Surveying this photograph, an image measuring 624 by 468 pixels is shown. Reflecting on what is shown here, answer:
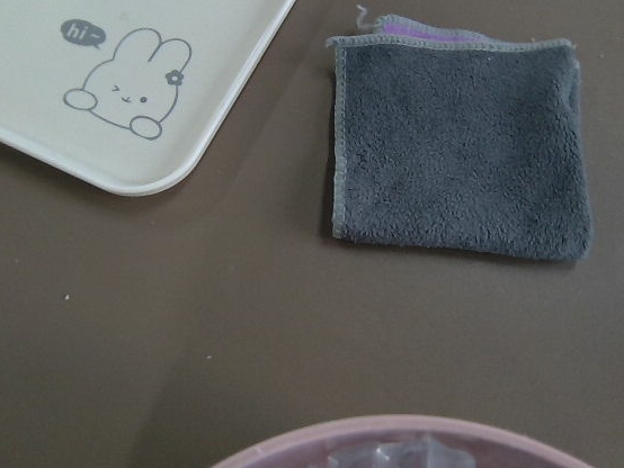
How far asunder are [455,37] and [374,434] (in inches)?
8.92

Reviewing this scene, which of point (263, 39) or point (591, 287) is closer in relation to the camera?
point (591, 287)

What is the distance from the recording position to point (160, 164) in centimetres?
26.9

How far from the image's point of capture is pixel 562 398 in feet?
0.758

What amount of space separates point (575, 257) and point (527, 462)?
0.132 metres

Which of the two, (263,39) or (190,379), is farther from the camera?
(263,39)

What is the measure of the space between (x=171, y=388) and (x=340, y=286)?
0.294ft

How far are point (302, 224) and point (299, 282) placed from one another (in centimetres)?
3.0

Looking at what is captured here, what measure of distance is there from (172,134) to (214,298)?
9.2 cm

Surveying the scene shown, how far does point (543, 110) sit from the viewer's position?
0.851ft

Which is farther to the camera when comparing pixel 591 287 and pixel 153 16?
pixel 153 16

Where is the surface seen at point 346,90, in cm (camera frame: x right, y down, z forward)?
(1.8, -7.6, 27.5)

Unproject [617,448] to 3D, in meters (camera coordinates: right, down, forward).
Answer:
(0.132, 0.093, 0.224)

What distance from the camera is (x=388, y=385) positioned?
0.234m

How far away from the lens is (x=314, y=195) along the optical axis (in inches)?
10.44

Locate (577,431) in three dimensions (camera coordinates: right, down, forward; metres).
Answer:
(0.116, 0.086, 0.226)

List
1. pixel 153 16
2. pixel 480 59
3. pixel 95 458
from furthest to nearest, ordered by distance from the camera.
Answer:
pixel 153 16, pixel 480 59, pixel 95 458

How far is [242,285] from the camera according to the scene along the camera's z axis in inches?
9.87

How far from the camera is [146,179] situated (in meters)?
0.267

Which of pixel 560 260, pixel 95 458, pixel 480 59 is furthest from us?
pixel 480 59

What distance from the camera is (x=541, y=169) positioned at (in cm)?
25.2

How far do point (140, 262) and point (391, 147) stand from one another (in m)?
0.137

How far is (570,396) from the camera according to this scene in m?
0.231
